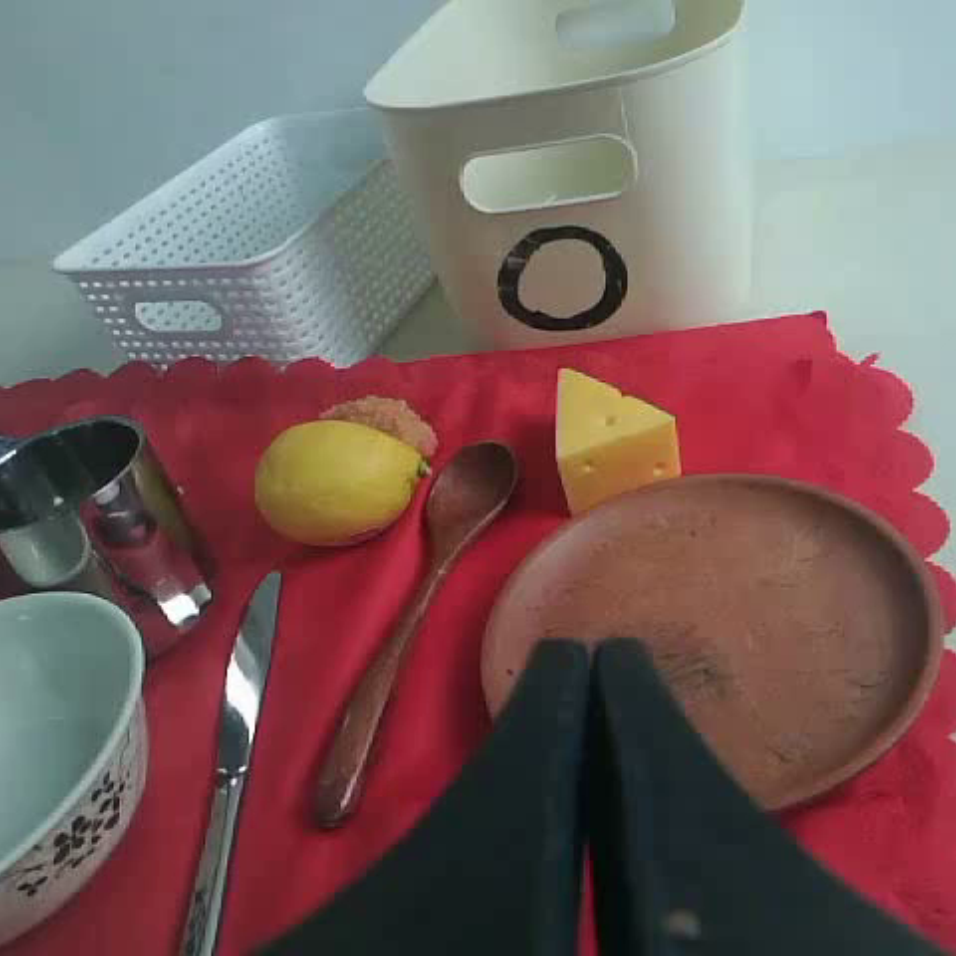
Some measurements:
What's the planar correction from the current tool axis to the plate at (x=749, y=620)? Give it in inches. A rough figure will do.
It's 2 inches right and 4 inches down.
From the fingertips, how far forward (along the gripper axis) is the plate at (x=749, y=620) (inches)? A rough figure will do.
Estimated 7 inches.
